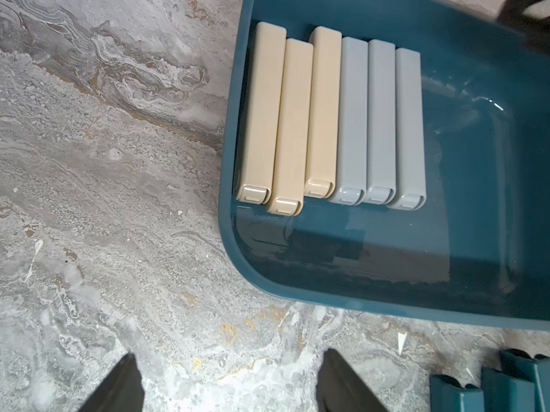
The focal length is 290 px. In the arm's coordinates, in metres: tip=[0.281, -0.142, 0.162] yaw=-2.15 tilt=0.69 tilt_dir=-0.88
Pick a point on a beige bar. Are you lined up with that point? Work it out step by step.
Beige bar: pixel (268, 50)
Where the gripper would land, going straight down: (188, 296)
Gap right in the image ≈ 0.057 m
Gap up in the image ≈ 0.188 m
Image right, in the arm's axes = (cos(yaw), sin(yaw)) = (cos(-2.15), sin(-2.15)) = (-0.547, -0.837)
Image up, in the arm's axes = (-sin(yaw), cos(yaw)) = (0.837, -0.547)
Move = gap right × image right + gap up × image up = 0.057 × (-0.547, -0.837) + 0.188 × (0.837, -0.547) = (0.126, -0.151) m
Goal = tip + move = (0.281, -0.142) + (0.126, -0.151) = (0.407, -0.293) m
Length of the move = √(0.126² + (-0.151)²) = 0.197 m
Lined up (within 0.02 m)? 0.197 ≥ 0.02, so no
